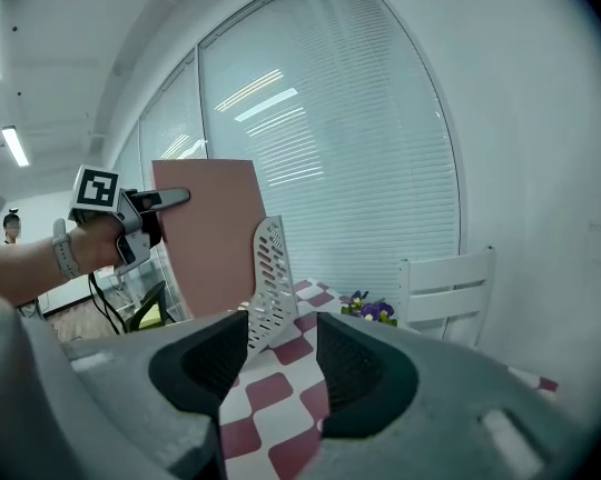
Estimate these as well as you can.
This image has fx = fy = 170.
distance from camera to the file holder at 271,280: 16.0 in
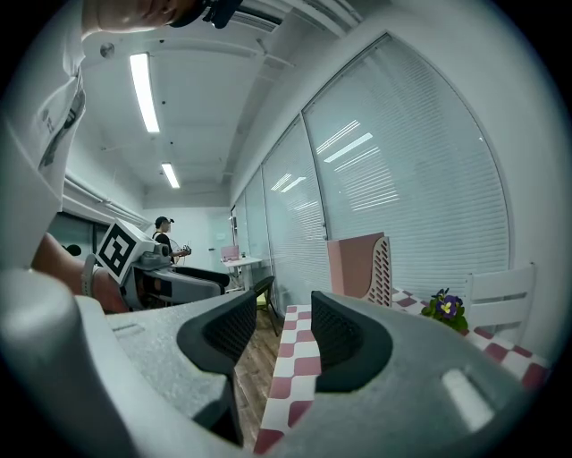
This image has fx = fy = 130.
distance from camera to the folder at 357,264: 15.0 in
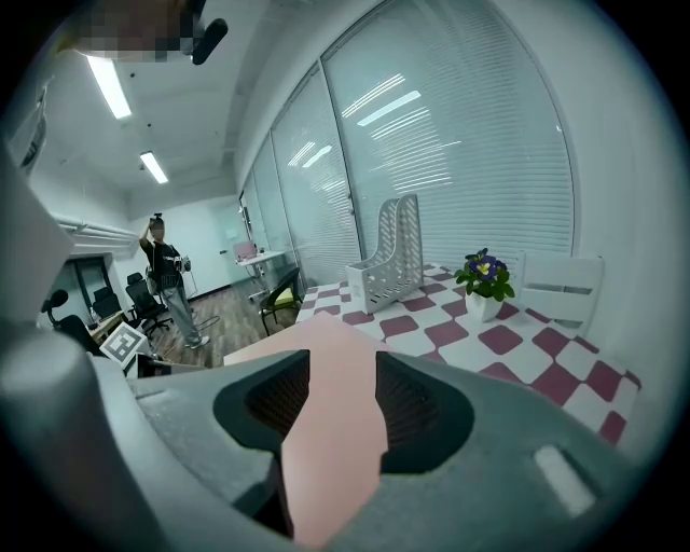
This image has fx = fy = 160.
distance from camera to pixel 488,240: 20.6 in
